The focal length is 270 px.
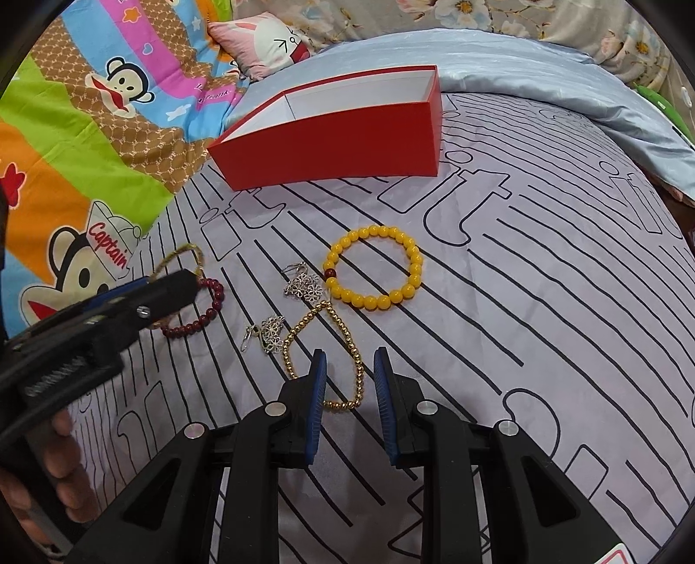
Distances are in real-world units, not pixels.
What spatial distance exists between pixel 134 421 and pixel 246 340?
131 millimetres

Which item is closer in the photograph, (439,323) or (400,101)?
(439,323)

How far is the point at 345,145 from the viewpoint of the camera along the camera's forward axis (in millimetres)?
195

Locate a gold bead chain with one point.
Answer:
(348, 342)

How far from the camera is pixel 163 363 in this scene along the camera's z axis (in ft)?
0.559

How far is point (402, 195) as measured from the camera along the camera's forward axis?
7.67 inches

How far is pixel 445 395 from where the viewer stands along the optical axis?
0.114 meters

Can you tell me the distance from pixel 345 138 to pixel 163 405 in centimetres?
24.7

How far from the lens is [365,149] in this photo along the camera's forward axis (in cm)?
19.4

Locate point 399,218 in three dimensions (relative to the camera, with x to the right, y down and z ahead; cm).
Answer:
(3.6, -5.2, 18.3)

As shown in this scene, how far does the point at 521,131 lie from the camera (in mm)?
213

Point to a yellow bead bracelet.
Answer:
(411, 256)

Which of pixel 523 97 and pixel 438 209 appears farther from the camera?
pixel 523 97

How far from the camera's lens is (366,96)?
29.7 centimetres

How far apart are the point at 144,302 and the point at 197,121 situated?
57.2 centimetres

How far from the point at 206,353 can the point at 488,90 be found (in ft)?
1.589

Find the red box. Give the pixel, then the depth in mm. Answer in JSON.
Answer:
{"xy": [339, 143], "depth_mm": 195}

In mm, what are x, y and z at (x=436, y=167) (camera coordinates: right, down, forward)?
(70, -100, 192)

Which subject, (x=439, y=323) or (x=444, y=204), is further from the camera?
(x=444, y=204)

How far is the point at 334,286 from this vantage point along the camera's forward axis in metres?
0.160
